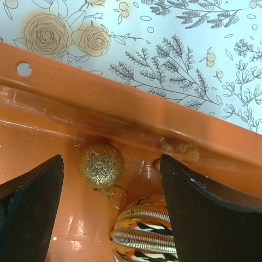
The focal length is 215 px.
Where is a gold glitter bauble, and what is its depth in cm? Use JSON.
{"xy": [101, 165], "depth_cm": 16.3}
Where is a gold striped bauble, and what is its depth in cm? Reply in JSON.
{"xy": [146, 230], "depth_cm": 15.4}
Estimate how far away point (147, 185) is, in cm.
20.8
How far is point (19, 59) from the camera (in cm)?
8.3
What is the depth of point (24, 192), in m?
0.085
